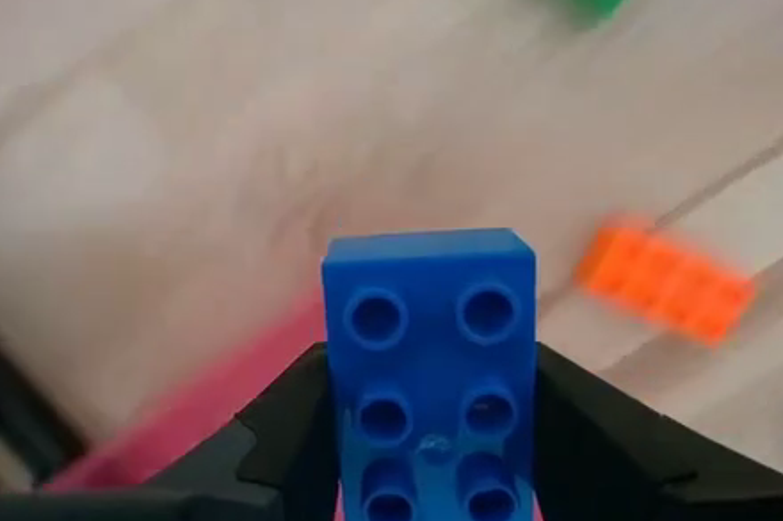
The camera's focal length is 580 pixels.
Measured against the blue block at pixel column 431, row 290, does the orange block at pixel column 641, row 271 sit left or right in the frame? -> right
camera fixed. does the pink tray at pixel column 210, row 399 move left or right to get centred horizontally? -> right
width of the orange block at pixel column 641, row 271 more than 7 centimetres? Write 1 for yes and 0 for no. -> 0
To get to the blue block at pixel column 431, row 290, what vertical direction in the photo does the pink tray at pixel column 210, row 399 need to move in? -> up
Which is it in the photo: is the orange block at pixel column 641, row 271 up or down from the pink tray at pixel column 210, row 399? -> up
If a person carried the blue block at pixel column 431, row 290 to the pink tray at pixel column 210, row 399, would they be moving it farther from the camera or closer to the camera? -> farther
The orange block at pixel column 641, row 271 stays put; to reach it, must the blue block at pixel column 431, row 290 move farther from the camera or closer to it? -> farther
